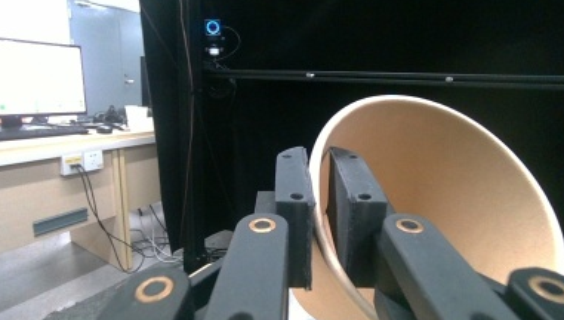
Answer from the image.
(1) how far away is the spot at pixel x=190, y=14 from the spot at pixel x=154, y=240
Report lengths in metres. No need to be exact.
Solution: I'd say 1.35 metres.
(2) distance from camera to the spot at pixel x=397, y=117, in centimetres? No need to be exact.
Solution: 17 centimetres or so.
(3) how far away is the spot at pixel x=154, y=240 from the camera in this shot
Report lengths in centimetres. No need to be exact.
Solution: That's 200 centimetres.
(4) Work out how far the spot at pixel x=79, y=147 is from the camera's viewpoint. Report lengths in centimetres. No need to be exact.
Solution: It's about 142 centimetres away.
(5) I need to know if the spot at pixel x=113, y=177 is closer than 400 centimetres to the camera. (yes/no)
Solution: yes
